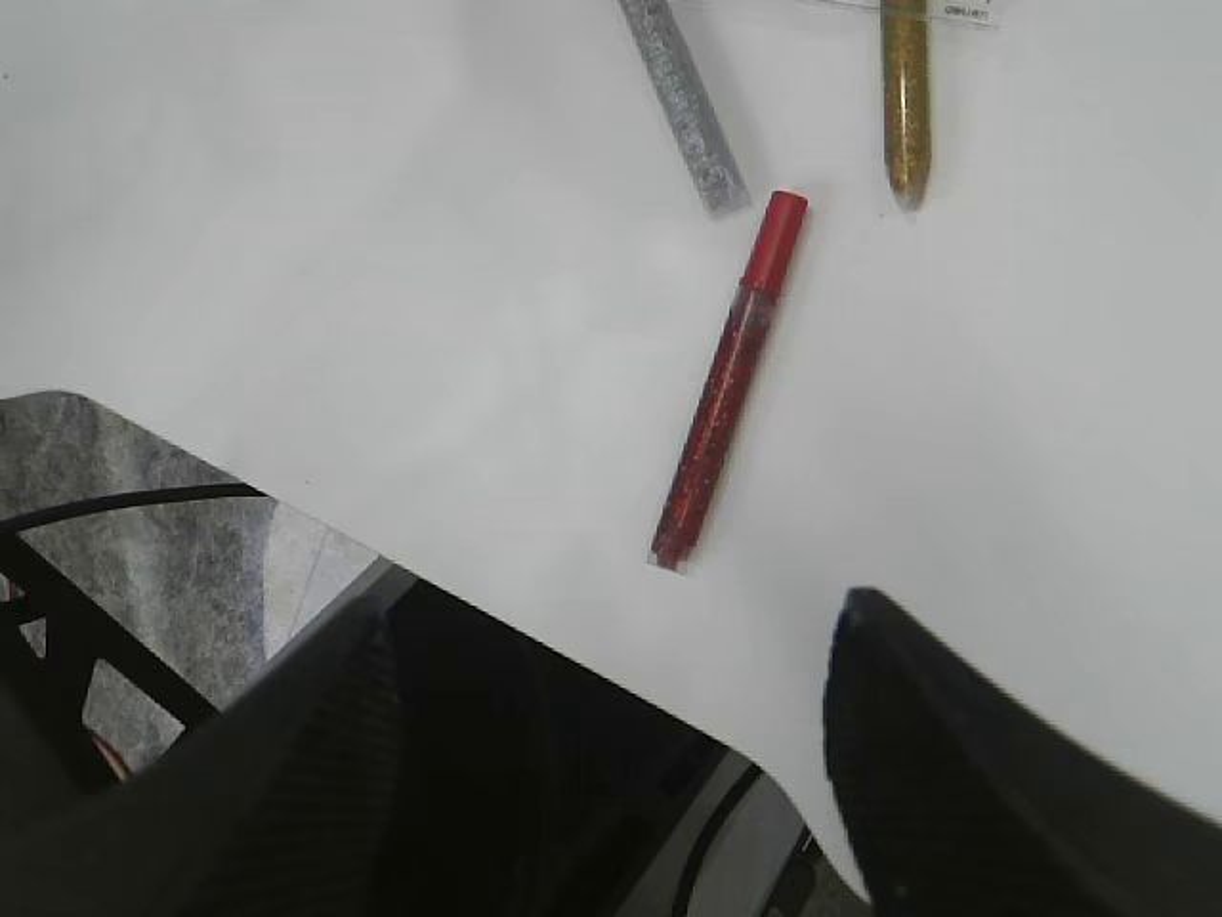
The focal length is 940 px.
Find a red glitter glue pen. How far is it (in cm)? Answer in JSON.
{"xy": [753, 310], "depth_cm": 30.5}
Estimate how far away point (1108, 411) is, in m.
0.28
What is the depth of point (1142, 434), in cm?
28.2
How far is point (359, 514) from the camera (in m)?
0.36
